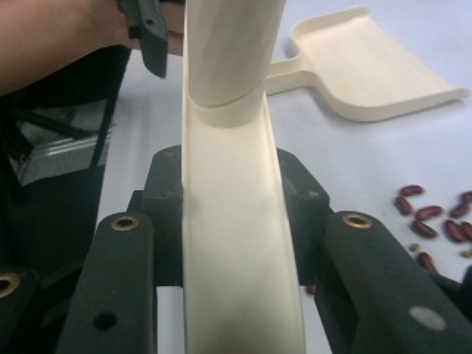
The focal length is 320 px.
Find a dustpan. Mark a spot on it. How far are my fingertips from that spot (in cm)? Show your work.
Where the fingertips would meet: at (224, 195), depth ≈ 11.2 cm
Dustpan: at (373, 81), depth ≈ 29.9 cm
Ahead = object depth - fingertip depth = 29.9 - 11.2 = 18.7 cm
Right of the fingertips ≈ 15.5 cm
Down from the fingertips ≈ -9.5 cm
Distance = √(ahead² + right² + down²) = √(18.7² + 15.5² + (-9.5)²) = 26.1 cm
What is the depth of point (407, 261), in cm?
6.0
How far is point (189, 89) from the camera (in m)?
0.098
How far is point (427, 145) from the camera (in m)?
0.244
